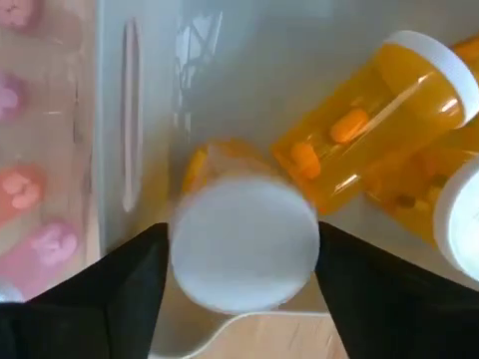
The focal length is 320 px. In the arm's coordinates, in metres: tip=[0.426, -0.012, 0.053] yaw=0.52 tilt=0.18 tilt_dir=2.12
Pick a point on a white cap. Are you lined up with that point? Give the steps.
White cap: at (244, 243)
Where the gripper would land: (245, 235)
Error right in the picture ≈ -0.003 m
Error up in the picture ≈ 0.005 m (as if seen from straight overhead; perspective puts the point's pixel below the landing spot)
Picture right, in the arm's axes = (cos(yaw), sin(yaw)) = (cos(0.52), sin(0.52)) = (0.868, 0.497)
Picture up, in the arm's axes = (-sin(yaw), cos(yaw)) = (-0.497, 0.868)
Move = error right × picture right + error up × picture up = -0.003 × (0.868, 0.497) + 0.005 × (-0.497, 0.868) = (-0.005, 0.003) m
Target = tip + move = (0.426, -0.012) + (-0.005, 0.003) = (0.421, -0.009) m
Distance to move = √((-0.005)² + 0.003²) = 0.006 m
Lined up (within 0.02 m)? 0.006 < 0.02, so yes
